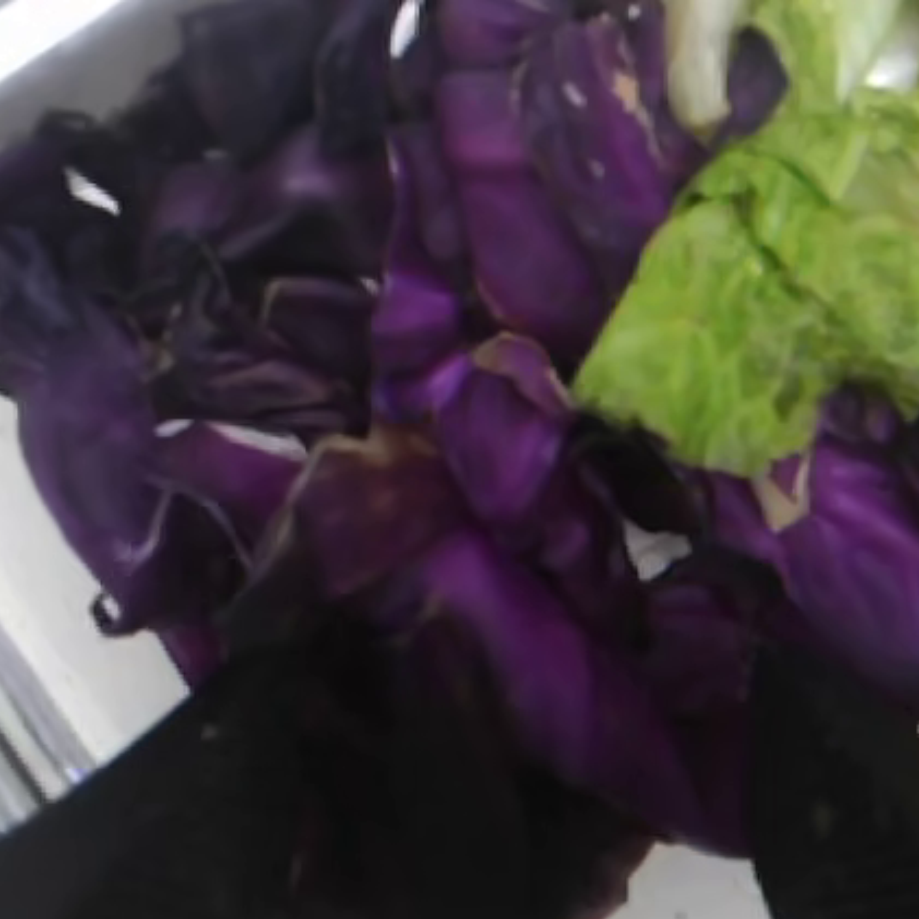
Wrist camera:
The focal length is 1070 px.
In which direction and by how much should the end effector translate sideways to align with the cabbage seen at (474, 548) (cm)? Return JSON. Count left as positive.
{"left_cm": 0.6}
Give me the range from the camera to the cabbage seen at (474, 548). (Unit: cm) Return JSON.
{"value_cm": 12.5}
in the cam frame, jaws up or down toward the cabbage seen at (474, 548)
Return JSON.
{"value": "up"}
